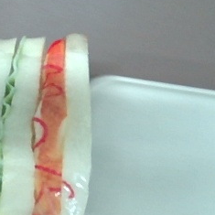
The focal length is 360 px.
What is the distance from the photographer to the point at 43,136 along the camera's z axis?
0.442 ft

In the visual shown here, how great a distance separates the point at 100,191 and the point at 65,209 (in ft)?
0.595

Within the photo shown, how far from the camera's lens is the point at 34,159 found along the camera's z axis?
129 mm

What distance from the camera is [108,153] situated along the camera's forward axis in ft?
0.972

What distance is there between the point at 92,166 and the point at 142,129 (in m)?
0.050

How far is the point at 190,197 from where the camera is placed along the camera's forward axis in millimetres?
314

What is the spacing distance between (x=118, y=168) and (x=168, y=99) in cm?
7.0

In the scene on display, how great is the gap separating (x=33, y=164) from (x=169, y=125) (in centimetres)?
18.8

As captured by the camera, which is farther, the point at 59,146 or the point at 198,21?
the point at 198,21

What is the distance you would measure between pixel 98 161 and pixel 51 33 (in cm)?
11.0

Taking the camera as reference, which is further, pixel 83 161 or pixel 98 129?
pixel 98 129

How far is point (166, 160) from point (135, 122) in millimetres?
43

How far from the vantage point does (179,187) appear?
1.019 feet

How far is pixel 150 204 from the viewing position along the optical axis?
0.310 m

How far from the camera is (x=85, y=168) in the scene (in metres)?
0.134

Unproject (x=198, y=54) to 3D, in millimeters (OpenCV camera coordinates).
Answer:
(69, -40, 294)

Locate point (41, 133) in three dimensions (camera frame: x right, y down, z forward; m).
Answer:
(-0.026, 0.010, 0.136)

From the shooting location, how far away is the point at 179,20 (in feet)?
0.945

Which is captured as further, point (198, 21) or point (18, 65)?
point (198, 21)

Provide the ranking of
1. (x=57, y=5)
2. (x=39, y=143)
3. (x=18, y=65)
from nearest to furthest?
(x=39, y=143) < (x=18, y=65) < (x=57, y=5)

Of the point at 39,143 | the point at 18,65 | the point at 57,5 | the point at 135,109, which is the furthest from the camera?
the point at 135,109

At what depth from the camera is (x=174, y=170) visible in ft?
1.008

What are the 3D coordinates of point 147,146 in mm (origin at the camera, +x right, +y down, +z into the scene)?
(32, 33, 300)
